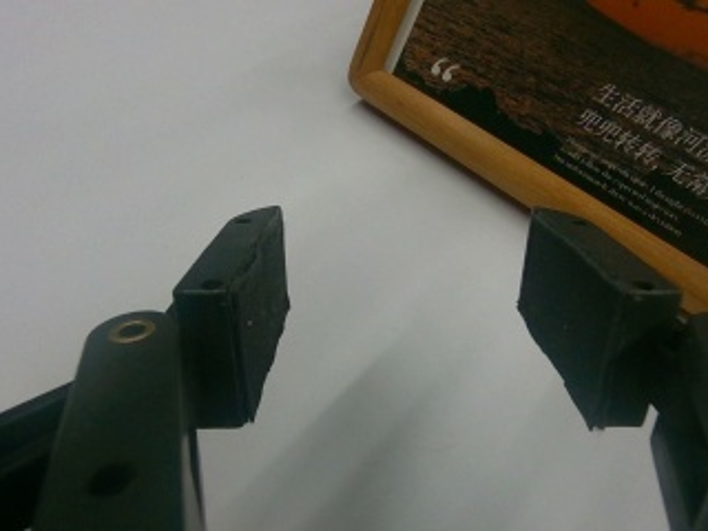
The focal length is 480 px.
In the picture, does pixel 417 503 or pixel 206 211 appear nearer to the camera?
pixel 417 503

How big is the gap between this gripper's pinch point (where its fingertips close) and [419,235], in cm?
6.8

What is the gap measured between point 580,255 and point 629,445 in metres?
0.08

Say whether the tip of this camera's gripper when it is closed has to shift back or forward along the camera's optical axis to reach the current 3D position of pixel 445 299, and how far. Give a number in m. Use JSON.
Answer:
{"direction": "forward", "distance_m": 0.050}

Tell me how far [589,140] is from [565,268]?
99 millimetres

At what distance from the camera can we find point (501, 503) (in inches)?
4.73

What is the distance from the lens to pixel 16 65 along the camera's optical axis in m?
0.22

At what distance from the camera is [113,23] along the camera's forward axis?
24.4 centimetres

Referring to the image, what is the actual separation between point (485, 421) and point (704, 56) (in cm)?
12.5

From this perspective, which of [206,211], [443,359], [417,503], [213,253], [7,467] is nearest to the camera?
[7,467]

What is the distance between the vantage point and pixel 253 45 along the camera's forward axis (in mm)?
242

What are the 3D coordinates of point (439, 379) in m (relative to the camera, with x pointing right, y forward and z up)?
(0.025, 0.140, -0.033)

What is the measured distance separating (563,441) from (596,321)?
68mm

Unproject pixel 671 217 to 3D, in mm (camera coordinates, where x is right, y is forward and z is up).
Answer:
(106, 155, 16)

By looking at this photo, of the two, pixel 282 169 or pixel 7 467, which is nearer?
pixel 7 467

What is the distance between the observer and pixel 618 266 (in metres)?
0.08

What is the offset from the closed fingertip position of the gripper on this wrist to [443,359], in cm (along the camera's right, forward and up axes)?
(1.7, 3.7, -3.3)

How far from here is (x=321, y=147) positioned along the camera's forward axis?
199 millimetres

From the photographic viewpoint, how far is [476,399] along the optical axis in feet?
0.45

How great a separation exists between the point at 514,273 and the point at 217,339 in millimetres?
118

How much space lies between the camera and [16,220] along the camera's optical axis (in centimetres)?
16.4

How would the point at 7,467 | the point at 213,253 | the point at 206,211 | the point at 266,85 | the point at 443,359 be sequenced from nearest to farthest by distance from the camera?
the point at 7,467
the point at 213,253
the point at 443,359
the point at 206,211
the point at 266,85

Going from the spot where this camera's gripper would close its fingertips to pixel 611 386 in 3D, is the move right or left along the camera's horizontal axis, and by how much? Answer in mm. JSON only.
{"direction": "right", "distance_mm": 32}

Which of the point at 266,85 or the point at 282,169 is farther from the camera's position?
the point at 266,85

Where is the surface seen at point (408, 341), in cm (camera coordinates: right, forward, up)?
(1.7, 14.7, -2.3)

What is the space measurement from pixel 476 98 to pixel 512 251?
60mm

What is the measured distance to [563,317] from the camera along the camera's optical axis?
0.09 m
